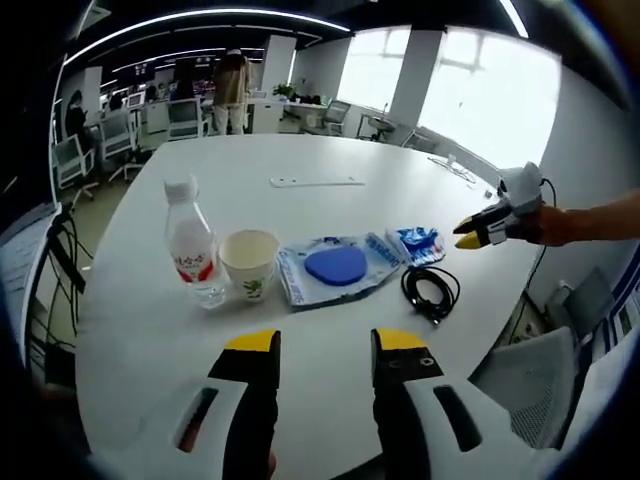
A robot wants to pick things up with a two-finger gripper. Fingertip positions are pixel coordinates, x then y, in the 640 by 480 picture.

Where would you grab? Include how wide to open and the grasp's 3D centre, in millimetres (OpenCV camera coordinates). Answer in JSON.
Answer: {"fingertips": [[153, 208], [221, 204]], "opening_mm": 76, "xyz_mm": [-135, -31, 168]}

